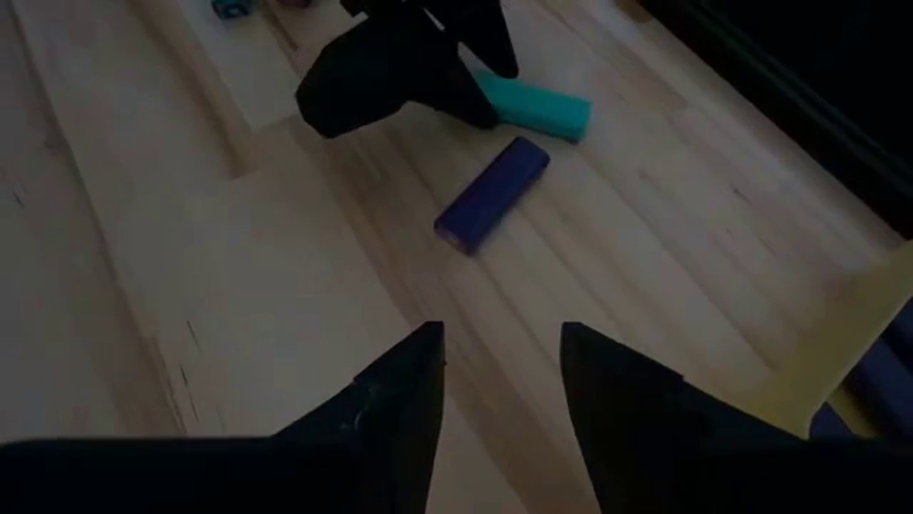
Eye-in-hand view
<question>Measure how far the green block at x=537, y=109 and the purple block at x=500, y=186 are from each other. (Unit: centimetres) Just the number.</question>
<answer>6.0</answer>
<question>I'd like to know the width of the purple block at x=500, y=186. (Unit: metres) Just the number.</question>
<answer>0.025</answer>
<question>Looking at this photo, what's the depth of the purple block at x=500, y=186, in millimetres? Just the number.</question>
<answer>256</answer>
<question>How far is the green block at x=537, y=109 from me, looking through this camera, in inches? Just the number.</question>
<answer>11.0</answer>
